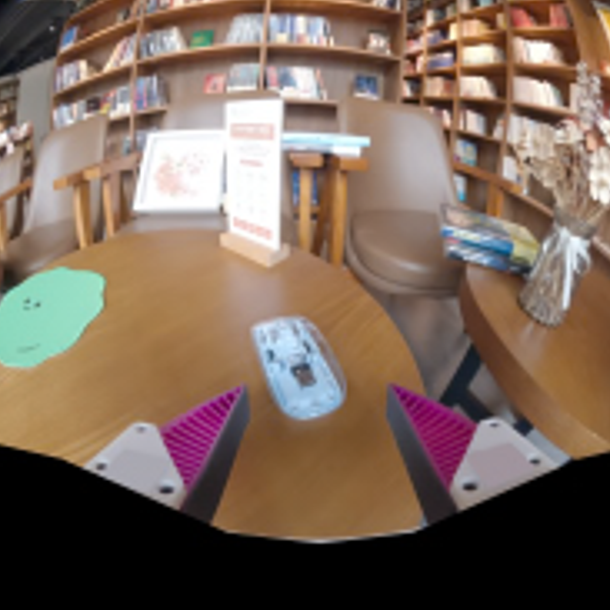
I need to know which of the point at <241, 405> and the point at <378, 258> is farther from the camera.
The point at <378, 258>
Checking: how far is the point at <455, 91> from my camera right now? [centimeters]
~203.5 centimeters
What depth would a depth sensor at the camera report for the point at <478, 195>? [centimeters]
~230.9 centimeters
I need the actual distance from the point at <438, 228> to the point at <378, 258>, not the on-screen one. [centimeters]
~32.5 centimeters
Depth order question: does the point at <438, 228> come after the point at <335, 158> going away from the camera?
Yep
